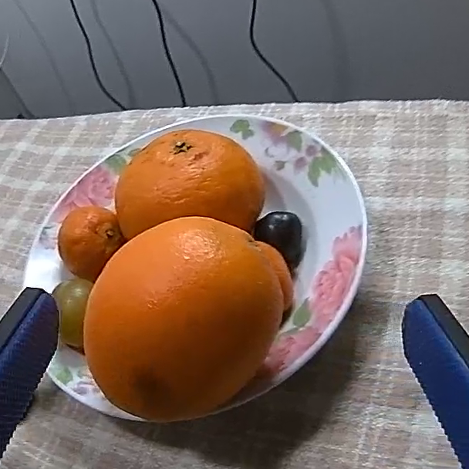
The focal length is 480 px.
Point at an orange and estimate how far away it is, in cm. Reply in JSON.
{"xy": [187, 308], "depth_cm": 14.0}
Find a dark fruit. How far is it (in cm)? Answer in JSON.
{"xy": [281, 228], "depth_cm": 22.5}
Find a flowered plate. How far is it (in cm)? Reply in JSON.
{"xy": [311, 183], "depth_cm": 24.3}
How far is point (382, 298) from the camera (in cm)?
21.0
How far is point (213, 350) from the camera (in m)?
0.14
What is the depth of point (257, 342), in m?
0.15
